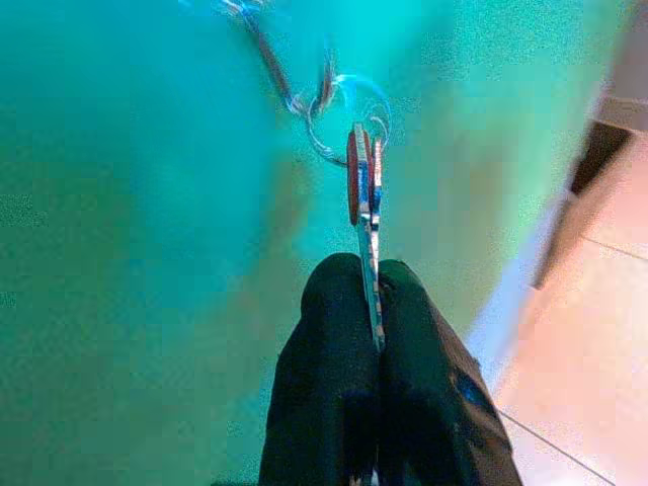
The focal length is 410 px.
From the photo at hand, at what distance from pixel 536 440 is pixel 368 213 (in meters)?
0.86

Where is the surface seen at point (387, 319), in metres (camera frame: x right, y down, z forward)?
(0.010, 0.013, 0.070)

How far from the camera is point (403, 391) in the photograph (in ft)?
0.20

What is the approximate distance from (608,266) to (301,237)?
97.9cm

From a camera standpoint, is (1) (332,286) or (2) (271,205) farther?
(2) (271,205)

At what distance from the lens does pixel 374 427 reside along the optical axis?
0.06 metres

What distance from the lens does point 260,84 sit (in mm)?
91

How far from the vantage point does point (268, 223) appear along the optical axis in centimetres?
10.7

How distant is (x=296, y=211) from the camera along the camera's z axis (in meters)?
0.11

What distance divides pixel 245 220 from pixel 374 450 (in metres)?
0.06

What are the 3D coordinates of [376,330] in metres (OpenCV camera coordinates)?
(0.008, 0.014, 0.069)

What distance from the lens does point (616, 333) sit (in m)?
0.84

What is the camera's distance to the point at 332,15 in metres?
0.10

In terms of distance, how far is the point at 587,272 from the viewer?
88.2cm

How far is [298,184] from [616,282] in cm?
99.0
